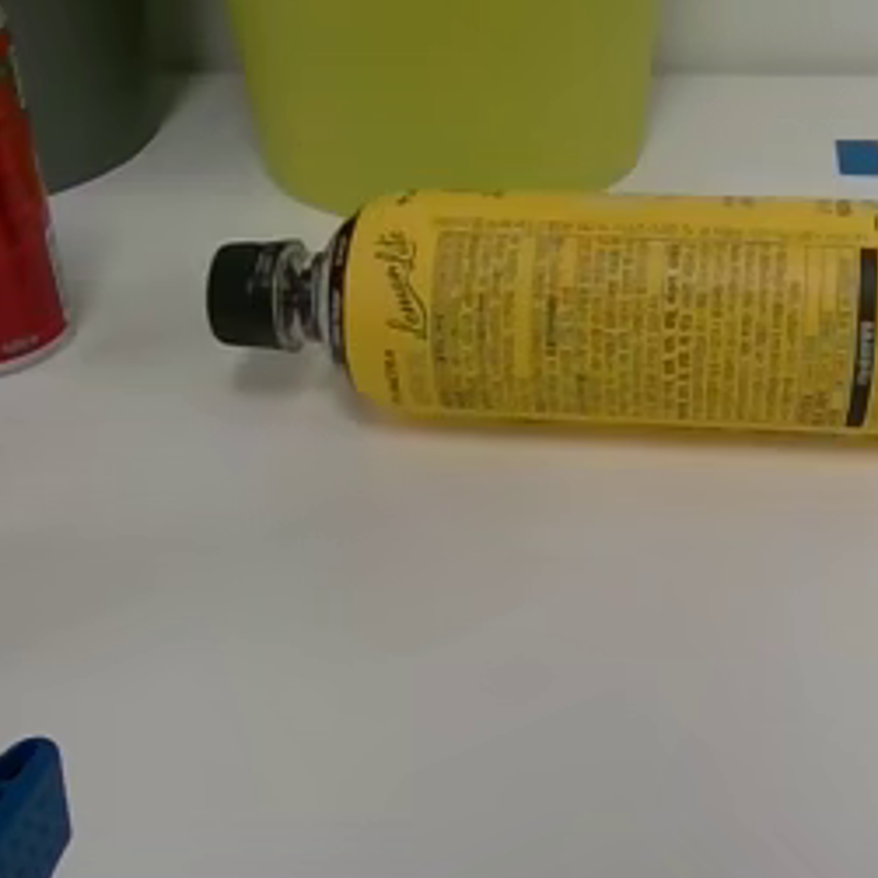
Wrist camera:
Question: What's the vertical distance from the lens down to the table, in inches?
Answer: 8.6in

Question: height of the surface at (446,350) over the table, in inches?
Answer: 1.4in

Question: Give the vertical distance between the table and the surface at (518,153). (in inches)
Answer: 1.0in

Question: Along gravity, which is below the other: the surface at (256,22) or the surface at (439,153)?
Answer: the surface at (439,153)

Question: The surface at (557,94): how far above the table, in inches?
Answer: 1.8in

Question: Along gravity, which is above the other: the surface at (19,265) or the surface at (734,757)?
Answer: the surface at (19,265)

